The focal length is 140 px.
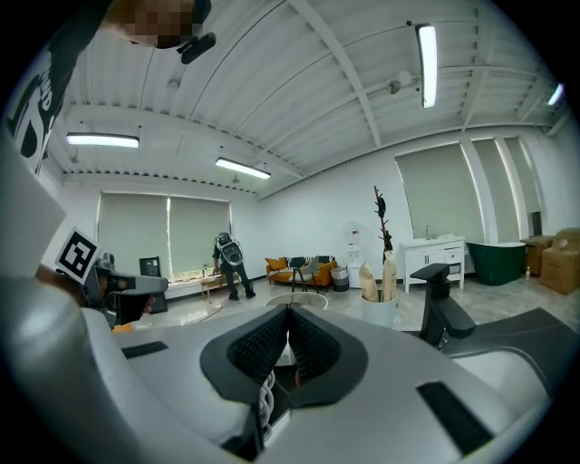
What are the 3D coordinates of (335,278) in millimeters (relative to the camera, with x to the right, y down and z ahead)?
(860, 836, 2438)

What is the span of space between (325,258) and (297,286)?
93.6cm

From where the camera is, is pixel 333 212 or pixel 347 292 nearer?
pixel 347 292

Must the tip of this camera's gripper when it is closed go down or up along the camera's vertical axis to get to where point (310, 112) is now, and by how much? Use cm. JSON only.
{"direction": "up", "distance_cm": 185.2}

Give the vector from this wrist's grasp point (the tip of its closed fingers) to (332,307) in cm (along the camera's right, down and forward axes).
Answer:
(64.3, 105.7, 177.1)

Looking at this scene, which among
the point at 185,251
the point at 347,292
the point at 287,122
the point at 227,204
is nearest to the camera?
the point at 287,122

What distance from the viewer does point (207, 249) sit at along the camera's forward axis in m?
3.380

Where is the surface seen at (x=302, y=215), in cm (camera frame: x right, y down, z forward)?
(32.8, -51.6, 364.7)

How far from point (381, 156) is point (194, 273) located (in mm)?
5159

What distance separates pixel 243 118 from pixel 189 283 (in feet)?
11.387

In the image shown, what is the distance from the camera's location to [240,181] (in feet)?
11.608

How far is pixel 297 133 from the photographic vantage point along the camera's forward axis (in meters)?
2.061

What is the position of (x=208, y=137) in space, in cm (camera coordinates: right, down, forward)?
(-120.5, -144.4, 160.3)

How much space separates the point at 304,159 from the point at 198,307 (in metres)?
3.834

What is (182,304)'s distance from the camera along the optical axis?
2218 mm

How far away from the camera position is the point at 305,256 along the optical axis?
11.627ft

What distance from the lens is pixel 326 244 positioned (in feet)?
10.470

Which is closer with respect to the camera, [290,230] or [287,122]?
[287,122]

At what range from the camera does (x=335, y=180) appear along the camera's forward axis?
301.5 centimetres

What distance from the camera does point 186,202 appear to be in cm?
302.3

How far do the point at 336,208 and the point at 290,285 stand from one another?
2.155m

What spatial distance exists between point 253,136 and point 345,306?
122.38 inches

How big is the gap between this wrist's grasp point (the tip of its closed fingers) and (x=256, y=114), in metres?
2.327

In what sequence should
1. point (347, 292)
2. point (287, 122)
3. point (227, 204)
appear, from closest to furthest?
point (287, 122)
point (347, 292)
point (227, 204)

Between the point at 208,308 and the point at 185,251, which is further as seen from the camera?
the point at 185,251

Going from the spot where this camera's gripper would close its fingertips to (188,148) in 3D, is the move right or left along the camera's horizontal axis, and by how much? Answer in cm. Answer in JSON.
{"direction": "left", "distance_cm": 176.8}

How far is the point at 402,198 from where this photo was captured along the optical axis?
2123 millimetres
